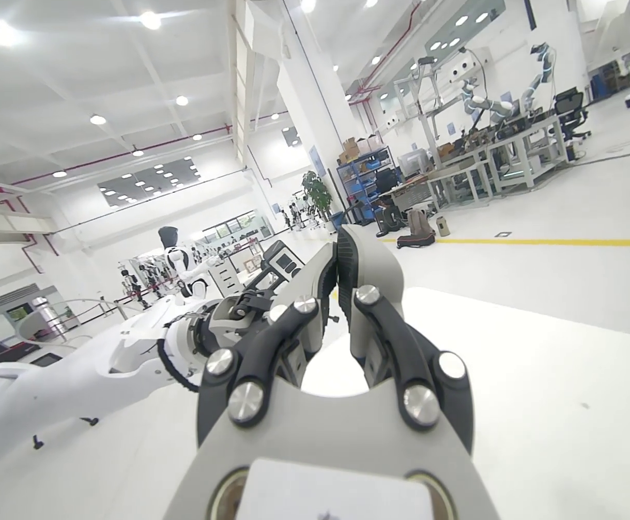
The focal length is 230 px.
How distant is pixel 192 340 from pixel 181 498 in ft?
0.823

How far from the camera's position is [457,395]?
62 mm

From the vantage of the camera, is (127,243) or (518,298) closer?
(518,298)

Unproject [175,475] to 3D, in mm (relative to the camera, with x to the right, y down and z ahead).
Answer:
(-784, 1221, 1518)

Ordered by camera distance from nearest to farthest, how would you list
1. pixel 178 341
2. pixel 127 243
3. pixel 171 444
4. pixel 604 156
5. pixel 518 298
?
pixel 178 341 < pixel 518 298 < pixel 171 444 < pixel 604 156 < pixel 127 243

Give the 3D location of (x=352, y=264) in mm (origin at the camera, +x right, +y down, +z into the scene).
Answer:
(18, 2, 104)

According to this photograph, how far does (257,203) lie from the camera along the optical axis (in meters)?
6.652

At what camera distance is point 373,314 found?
0.265 feet

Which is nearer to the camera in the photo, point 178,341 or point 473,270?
point 178,341

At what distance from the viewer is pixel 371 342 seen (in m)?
0.086

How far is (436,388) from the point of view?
0.213ft

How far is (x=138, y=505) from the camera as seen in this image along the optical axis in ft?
4.750

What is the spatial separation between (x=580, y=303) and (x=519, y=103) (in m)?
3.184

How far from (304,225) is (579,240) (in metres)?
5.140

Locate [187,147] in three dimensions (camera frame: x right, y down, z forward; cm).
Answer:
(-340.7, -308.5, 630.9)

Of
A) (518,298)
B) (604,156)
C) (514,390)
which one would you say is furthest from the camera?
(604,156)

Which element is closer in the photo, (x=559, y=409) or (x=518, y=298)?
(x=559, y=409)

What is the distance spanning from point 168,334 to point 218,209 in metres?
6.816

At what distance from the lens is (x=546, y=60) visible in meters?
2.589

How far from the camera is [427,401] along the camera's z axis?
58mm

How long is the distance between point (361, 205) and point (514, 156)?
2536 mm

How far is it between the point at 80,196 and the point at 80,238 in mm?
1011

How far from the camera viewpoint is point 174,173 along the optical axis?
248.79 inches
